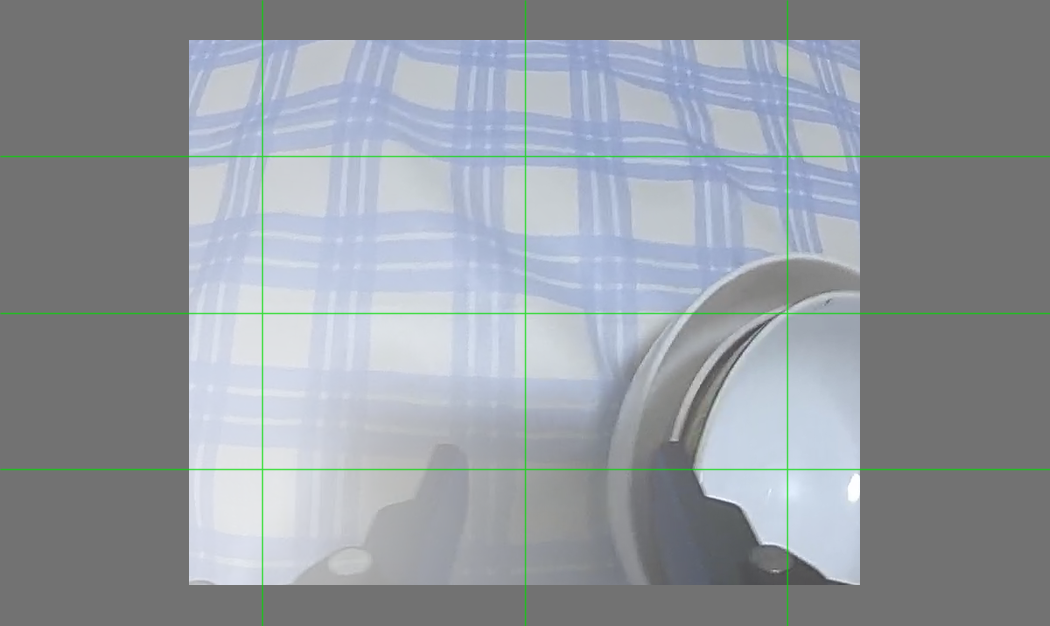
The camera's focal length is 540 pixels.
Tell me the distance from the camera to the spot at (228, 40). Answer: roughly 21.2 cm
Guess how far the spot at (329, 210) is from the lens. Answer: roughly 18.7 cm
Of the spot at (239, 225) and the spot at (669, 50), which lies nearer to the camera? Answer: the spot at (239, 225)
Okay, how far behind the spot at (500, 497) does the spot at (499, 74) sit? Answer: roughly 5.4 cm
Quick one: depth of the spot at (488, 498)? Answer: roughly 16.6 cm
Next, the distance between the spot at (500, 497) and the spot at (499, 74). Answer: roughly 17.2 cm
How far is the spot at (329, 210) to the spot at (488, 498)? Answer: roughly 11.6 cm
